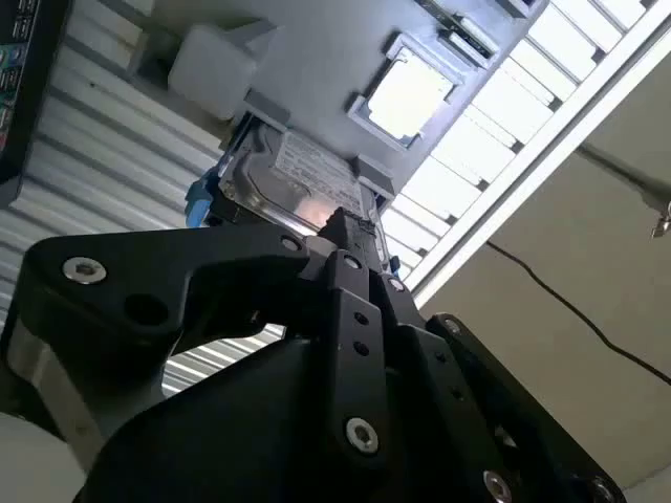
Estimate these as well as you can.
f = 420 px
Distance of the spot at <606, 165> from the lens?
[A] 53.4 centimetres [B] 33.6 centimetres
A
what is distance of the spot at <375, 72> to the camera
[A] 62.8 centimetres [B] 136.3 centimetres [C] 28.9 centimetres
C
how far is the spot at <375, 72> from the spot at <214, 444> in real life
[A] 27.9 centimetres [B] 49.5 centimetres
A
Estimate the distance that separates the spot at <197, 172> and the spot at <606, 165>.
[A] 50.7 centimetres [B] 8.0 centimetres [C] 27.4 centimetres [D] 14.9 centimetres
A
What's the depth of the spot at <197, 172> in this frame?
[A] 33.6 centimetres [B] 18.7 centimetres
A
how about the spot at <412, 85>, is it farther than 20 centimetres from the camera
[A] No [B] Yes
B
Not the pixel distance, the real one: how far is the spot at <117, 152> from the spot at <193, 219>?
[A] 6.0 centimetres [B] 19.7 centimetres [C] 10.9 centimetres [D] 3.3 centimetres
B
Between the spot at <214, 444> and the spot at <117, 152>, which is nearer the lens?
[A] the spot at <214, 444> [B] the spot at <117, 152>
A
